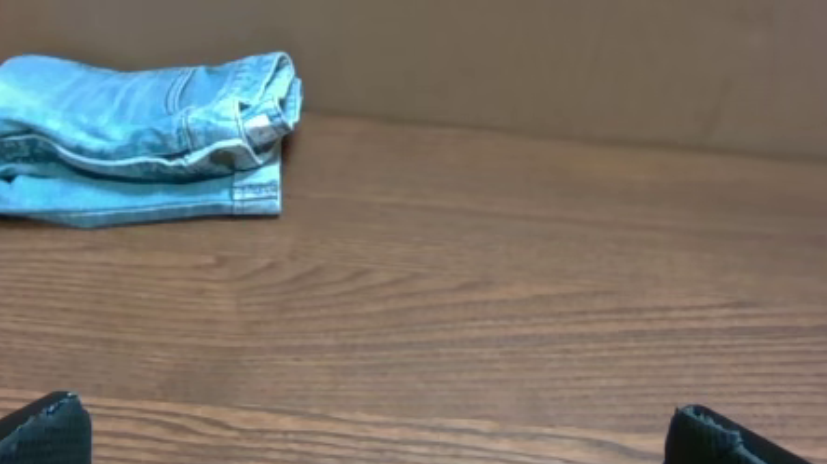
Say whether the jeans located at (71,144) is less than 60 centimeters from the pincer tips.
yes

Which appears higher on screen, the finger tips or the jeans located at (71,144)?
the jeans located at (71,144)

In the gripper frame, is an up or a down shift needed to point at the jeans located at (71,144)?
down

